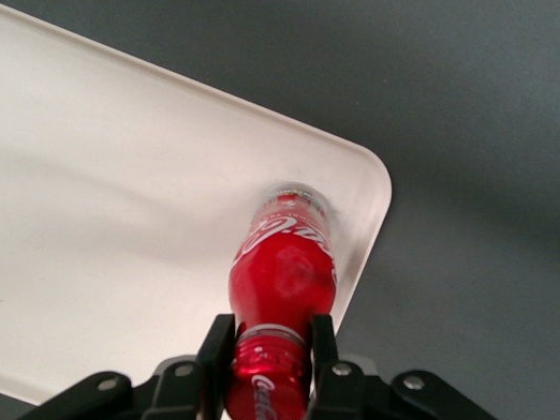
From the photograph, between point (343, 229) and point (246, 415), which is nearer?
point (246, 415)

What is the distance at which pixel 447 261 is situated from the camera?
31.4 centimetres

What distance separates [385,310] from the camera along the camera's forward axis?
12.52 inches

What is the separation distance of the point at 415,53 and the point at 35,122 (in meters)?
0.28

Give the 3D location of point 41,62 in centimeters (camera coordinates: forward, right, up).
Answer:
(29.3, -16.9, 10.5)

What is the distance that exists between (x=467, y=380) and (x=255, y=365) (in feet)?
0.89

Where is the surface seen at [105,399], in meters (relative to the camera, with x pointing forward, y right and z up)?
(0.103, -0.042, -0.046)

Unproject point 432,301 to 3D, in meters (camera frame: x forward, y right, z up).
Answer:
(0.318, 0.118, -0.071)

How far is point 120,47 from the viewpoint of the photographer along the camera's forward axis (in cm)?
29.3

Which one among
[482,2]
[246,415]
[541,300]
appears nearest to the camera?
[246,415]

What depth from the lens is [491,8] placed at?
0.29 metres

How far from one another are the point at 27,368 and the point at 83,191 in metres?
0.14

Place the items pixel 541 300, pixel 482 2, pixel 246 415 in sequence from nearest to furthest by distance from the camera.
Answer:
1. pixel 246 415
2. pixel 482 2
3. pixel 541 300

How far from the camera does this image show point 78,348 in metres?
0.32

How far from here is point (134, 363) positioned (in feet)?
1.05

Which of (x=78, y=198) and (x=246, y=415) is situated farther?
(x=78, y=198)

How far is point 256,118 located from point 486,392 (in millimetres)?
282

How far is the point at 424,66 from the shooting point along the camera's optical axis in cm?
29.7

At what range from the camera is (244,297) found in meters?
0.16

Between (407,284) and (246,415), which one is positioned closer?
(246,415)

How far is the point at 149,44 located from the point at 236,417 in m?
0.26

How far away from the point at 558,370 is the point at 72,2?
18.23 inches

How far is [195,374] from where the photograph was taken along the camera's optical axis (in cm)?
11.3
